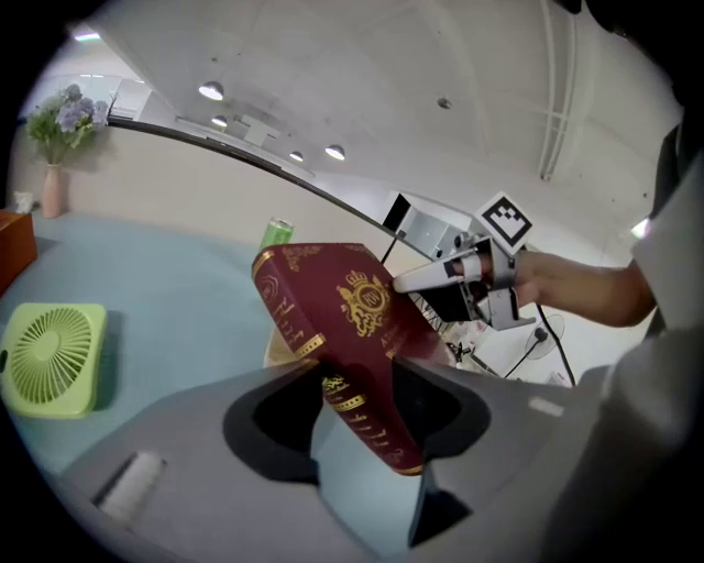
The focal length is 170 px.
Checking pixel <428, 233> against pixel <333, 378>, the one with less depth is pixel <333, 378>.
Of pixel <433, 162> and pixel <485, 331>, nearest the camera position is pixel <485, 331>.
Pixel <342, 382> sits 3.8 in from the camera.
Measured from the camera, pixel <486, 268> is 6.4 in away.
From the look of it, pixel <377, 256> is 38.9 in from the camera.
